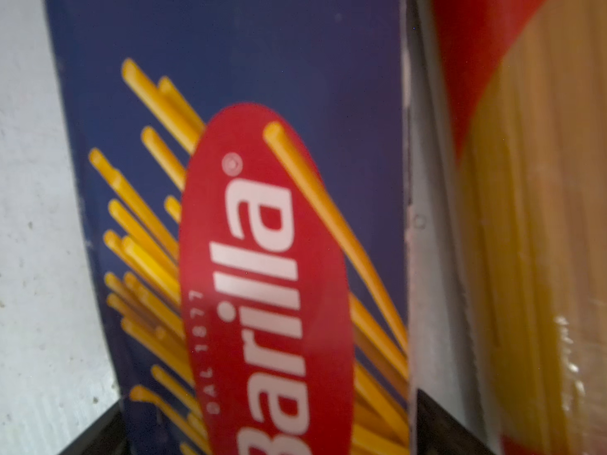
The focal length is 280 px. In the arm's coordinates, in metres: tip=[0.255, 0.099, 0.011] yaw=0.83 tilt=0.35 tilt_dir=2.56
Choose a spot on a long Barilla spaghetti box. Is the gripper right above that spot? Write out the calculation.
Long Barilla spaghetti box: at (256, 391)
Spot straight below the gripper: (266, 399)
Offset right in the picture ≈ 0.000 m
Offset up in the picture ≈ 0.025 m
Picture right, in the arm's axes = (cos(yaw), sin(yaw)) = (cos(0.83), sin(0.83)) = (0.675, 0.738)
Picture up, in the arm's axes = (-sin(yaw), cos(yaw)) = (-0.738, 0.675)
Move = offset right · picture right + offset up · picture up = 0.000 · (0.675, 0.738) + 0.025 · (-0.738, 0.675) = (-0.018, 0.017) m
Target = tip + move = (0.255, 0.099) + (-0.018, 0.017) = (0.237, 0.116) m
Length of the move = √((-0.018)² + 0.017²) = 0.025 m
Lined up (within 0.02 m)? 0.025 ≥ 0.02, so no
